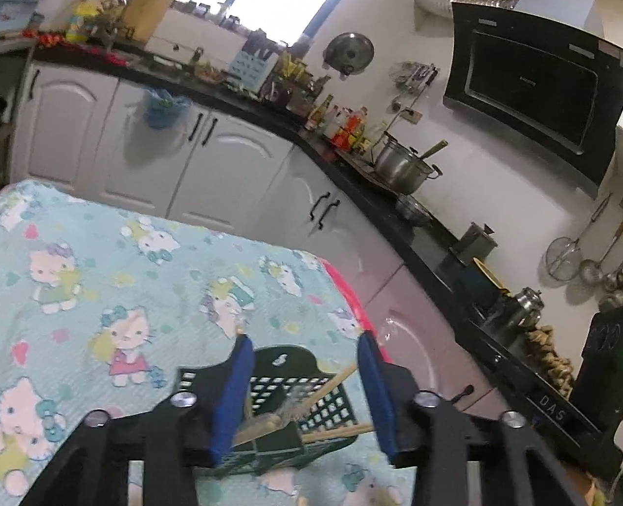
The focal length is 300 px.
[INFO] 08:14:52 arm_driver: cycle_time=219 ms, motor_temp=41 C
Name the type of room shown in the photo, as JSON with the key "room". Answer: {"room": "kitchen"}
depth of the surface at [251, 228] Answer: 147.1 centimetres.
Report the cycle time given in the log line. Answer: 219 ms
the depth at the cartoon-cat cloth @ [107, 293]? Answer: 33.7 centimetres.
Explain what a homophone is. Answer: A homophone is a word that sounds the same as another word but has a different meaning, such as "pair" and "pear".
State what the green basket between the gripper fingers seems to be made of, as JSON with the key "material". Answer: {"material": "plastic"}
How far do you reckon the cartoon-cat cloth @ [107, 293] is from the surface at [488, 66]? Answer: 149.8 centimetres.
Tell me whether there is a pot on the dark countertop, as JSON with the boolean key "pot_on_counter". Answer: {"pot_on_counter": true}
